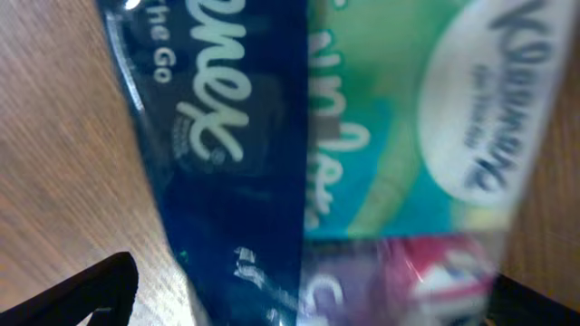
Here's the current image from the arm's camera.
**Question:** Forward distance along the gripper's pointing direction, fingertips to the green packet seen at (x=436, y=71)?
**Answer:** 1.2 inches.

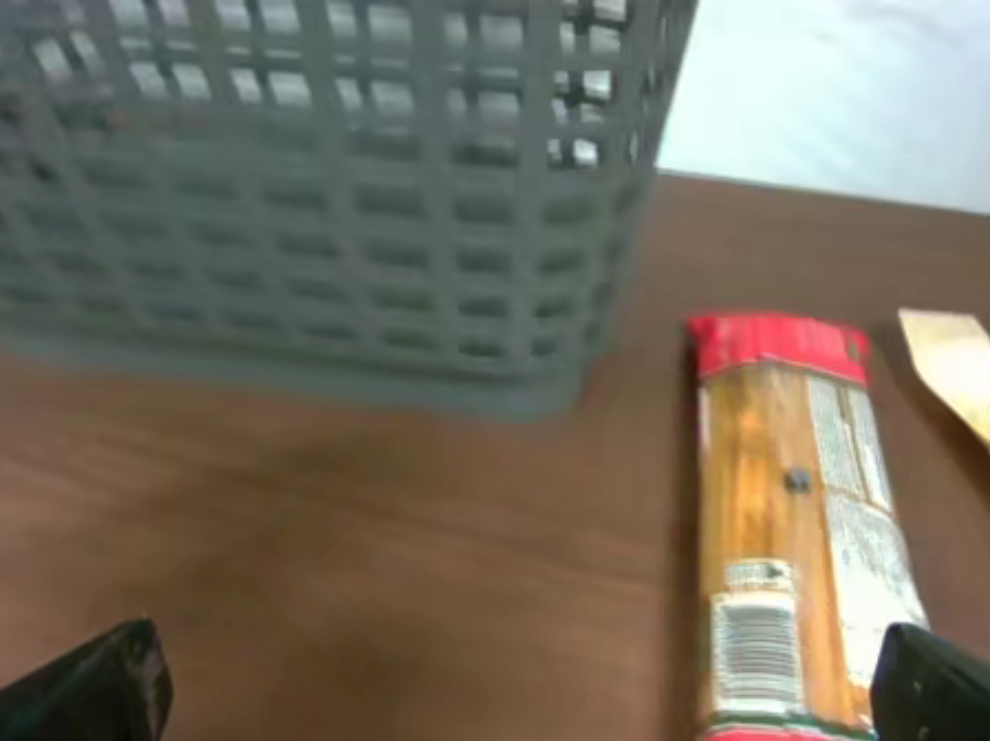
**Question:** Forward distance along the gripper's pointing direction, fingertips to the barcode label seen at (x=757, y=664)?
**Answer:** 4.1 inches.

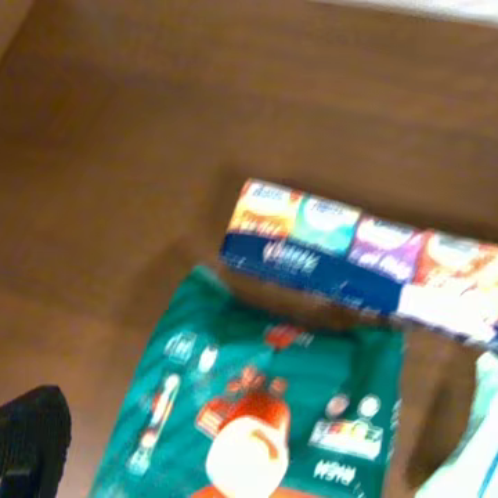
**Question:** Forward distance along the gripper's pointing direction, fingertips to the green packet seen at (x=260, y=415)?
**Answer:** 6.5 inches.

